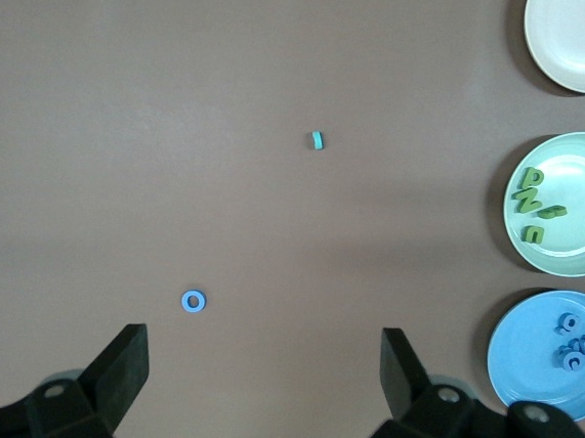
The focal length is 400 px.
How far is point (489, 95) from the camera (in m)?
0.548
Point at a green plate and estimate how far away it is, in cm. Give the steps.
Position in the image: (572, 244)
Endpoints: (559, 136), (559, 274)
Size in the image = 274 − 136 = 138 px
Real size ≈ 19.1 cm
Distance from the camera = focal length × real size / size in the image = 400 × 19.1 / 138 = 55.4 cm
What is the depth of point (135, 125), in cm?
54.9
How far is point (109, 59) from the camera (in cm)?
54.2
